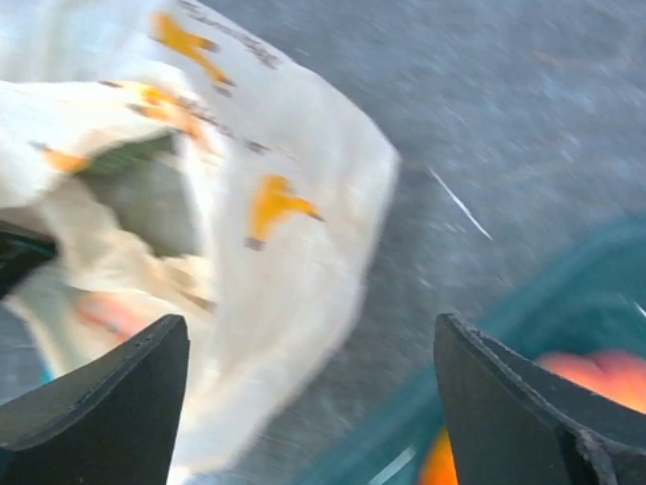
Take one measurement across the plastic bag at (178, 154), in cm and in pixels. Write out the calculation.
Physical span ≈ 23.8 cm
Endpoints: (15, 310), (283, 56)
Span in pixels = √((283 - 15)² + (310 - 56)²) = 369 px
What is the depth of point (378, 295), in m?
0.406
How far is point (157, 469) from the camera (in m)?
0.118
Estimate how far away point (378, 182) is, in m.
0.335
